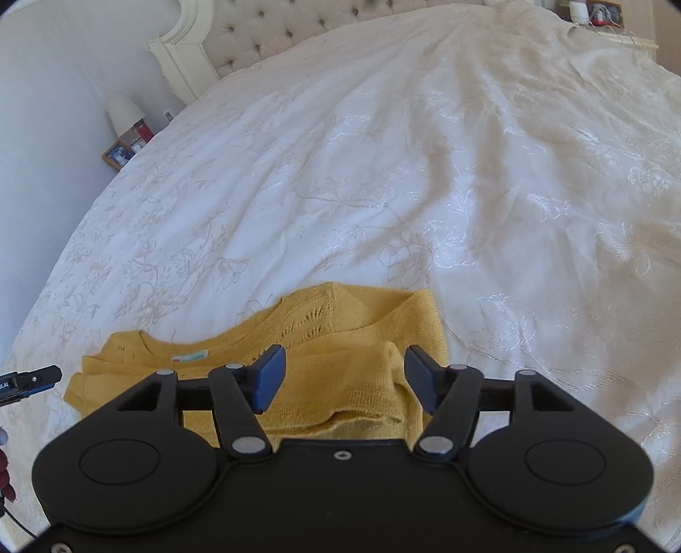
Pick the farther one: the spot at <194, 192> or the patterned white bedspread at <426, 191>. the spot at <194, 192>
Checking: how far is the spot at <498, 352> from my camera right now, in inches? 7.2in
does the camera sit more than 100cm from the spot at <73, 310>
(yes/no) no
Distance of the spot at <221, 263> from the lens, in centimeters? 33.6cm
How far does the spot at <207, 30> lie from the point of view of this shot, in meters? 1.039m
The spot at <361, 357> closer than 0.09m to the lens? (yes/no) no
